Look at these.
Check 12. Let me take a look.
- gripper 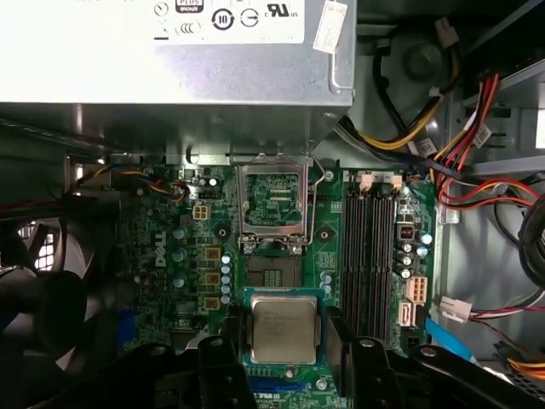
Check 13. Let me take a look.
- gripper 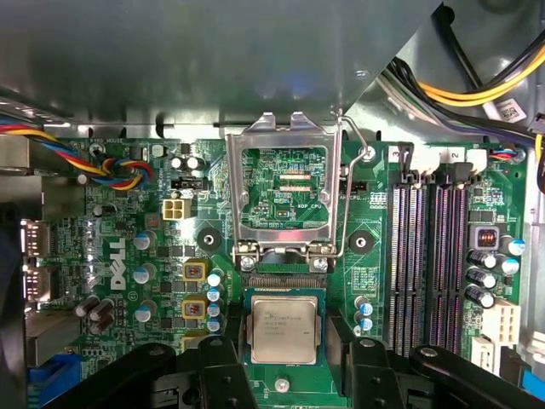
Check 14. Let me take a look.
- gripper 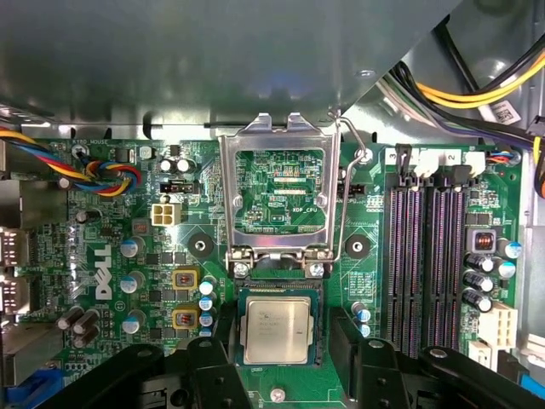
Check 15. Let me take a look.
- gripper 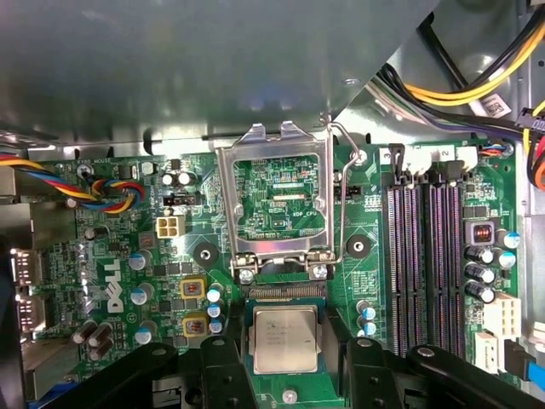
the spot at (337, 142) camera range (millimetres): 170
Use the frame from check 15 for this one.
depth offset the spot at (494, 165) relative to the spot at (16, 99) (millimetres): 71
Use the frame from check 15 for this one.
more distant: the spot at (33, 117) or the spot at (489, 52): spot at (489, 52)
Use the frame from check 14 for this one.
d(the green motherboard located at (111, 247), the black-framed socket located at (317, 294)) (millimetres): 101
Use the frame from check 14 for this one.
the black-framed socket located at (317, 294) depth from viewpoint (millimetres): 161
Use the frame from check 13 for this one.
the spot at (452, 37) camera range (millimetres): 167
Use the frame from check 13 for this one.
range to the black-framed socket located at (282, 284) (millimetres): 163
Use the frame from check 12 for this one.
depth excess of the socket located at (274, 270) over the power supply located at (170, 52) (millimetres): 147
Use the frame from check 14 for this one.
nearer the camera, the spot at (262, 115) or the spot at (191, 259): spot at (262, 115)
